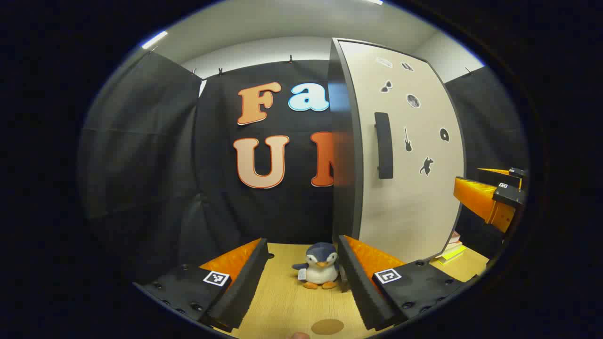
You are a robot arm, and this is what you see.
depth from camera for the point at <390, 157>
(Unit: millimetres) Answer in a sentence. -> The z-distance from the camera to the point at <390, 157> is 237 mm.
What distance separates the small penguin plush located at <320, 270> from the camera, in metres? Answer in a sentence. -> The small penguin plush located at <320, 270> is at a depth of 0.392 m.
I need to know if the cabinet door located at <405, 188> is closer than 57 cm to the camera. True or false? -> True
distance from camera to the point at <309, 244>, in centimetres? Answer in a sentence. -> The estimated depth of the point at <309, 244> from the camera is 75.9 cm.
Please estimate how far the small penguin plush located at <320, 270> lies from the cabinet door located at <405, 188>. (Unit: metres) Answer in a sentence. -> The vector from the small penguin plush located at <320, 270> to the cabinet door located at <405, 188> has a length of 0.384 m.
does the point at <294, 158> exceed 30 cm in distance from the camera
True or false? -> True
